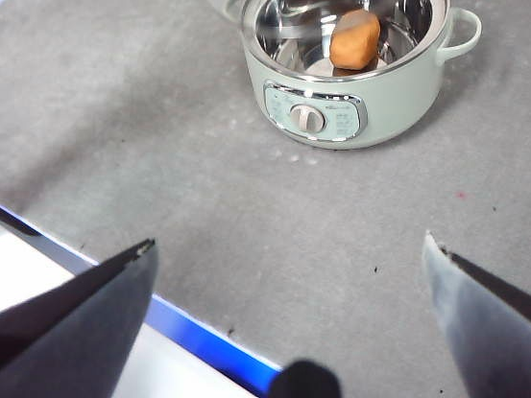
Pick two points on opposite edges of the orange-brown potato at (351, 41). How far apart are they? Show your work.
Real size ≈ 6.0 cm
Edges: (329, 40), (378, 43)
Size in the image = √((378 − 329)² + (43 − 40)²) = 49 px
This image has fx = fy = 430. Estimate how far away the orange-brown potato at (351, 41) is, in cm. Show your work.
Depth = focal length × real size ÷ size in the image = 430 × 6.0 ÷ 49 = 52.7 cm
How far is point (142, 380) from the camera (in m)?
0.43
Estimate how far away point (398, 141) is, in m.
0.54
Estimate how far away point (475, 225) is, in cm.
46.4
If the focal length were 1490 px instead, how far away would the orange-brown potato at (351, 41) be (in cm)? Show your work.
Depth = focal length × real size ÷ size in the image = 1490 × 6.0 ÷ 49 = 182.4 cm
